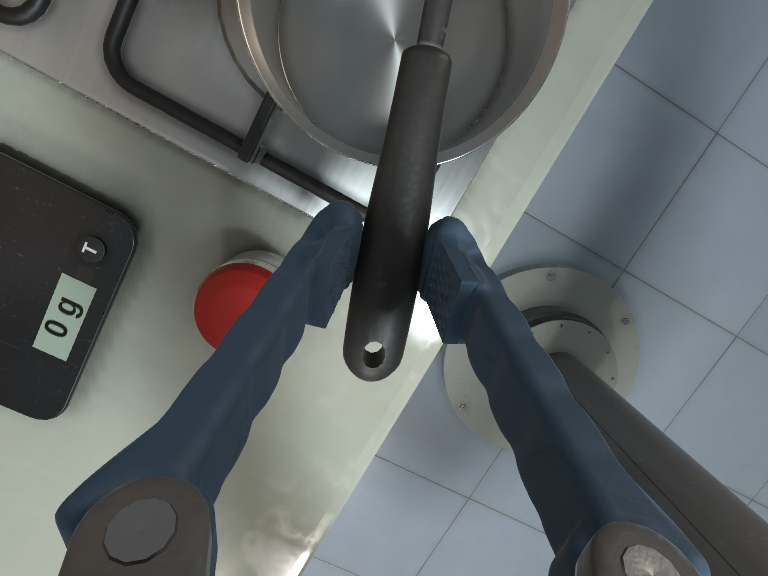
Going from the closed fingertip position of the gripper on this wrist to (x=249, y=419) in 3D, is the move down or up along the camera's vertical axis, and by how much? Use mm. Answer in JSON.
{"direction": "down", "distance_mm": 45}

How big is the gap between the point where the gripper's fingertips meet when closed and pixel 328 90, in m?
0.128

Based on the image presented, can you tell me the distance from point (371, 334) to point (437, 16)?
0.112 m

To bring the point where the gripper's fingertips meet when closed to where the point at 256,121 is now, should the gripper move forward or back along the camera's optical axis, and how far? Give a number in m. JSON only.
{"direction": "forward", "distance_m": 0.086}

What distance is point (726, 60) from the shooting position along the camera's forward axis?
3.657 feet

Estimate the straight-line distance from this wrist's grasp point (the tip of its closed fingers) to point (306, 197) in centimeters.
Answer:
15.7

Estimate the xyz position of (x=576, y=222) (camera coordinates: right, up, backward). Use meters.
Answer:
(0.504, 0.171, -1.197)

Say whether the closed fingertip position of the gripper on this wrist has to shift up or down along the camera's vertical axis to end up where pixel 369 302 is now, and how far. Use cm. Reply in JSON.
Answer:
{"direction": "down", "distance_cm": 2.1}

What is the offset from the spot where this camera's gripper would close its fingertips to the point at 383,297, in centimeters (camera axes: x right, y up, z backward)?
(-0.3, -1.9, 0.6)

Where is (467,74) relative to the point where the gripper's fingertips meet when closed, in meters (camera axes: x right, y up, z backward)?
(0.044, 0.104, -0.080)

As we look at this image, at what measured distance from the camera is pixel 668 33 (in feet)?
3.589

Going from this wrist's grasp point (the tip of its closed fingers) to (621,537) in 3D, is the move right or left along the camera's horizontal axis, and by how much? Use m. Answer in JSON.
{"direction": "right", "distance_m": 0.036}

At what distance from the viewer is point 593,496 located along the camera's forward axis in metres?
0.085

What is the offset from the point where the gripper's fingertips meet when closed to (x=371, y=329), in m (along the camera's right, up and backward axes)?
(-0.007, -0.031, 0.003)

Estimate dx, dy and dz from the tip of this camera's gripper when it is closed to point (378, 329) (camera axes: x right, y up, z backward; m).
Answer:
(-0.005, -0.031, 0.003)

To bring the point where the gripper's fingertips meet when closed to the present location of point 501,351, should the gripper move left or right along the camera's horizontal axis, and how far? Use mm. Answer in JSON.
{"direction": "right", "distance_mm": 29}

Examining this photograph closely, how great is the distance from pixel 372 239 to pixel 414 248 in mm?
16

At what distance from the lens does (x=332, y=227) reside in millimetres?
154

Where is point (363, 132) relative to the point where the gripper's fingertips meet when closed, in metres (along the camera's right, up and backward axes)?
(-0.014, 0.074, -0.086)

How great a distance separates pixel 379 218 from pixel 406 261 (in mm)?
18
